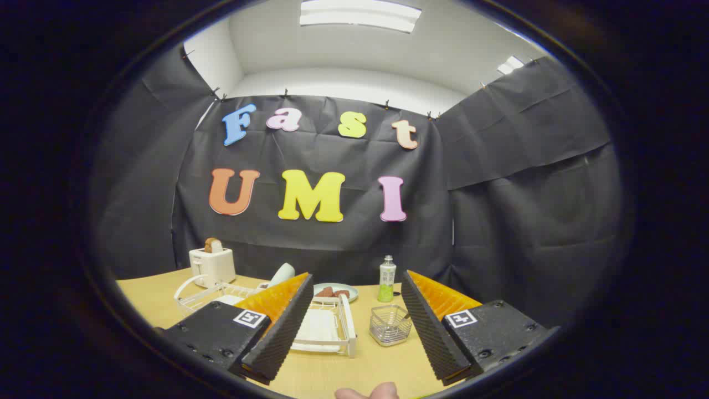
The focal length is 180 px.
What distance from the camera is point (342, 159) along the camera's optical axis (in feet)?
3.416

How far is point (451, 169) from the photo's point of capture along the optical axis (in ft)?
3.657

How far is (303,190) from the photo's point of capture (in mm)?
935

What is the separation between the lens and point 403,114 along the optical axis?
1.264 metres

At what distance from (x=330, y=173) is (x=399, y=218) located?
1.621 ft

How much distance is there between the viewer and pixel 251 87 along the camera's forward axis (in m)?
1.191

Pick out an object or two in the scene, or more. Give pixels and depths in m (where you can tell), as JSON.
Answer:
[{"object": "bench", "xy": [354, 371]}, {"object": "white dish rack", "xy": [349, 332], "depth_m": 0.232}]

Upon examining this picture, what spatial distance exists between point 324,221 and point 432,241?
66.1cm

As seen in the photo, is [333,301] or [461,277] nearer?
[333,301]

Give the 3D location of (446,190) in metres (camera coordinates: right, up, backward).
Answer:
(0.587, 0.096, -1.109)

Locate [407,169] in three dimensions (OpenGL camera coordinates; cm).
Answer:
(31.2, 24.7, -110.5)

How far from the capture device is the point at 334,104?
1.120 meters

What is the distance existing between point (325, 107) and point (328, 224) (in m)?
0.939

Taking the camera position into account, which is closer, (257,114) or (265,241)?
(265,241)

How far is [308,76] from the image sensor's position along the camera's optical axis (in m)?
1.427

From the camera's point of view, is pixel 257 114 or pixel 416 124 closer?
pixel 257 114

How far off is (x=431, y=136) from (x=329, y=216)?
1.043 metres

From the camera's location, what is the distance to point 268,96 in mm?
994
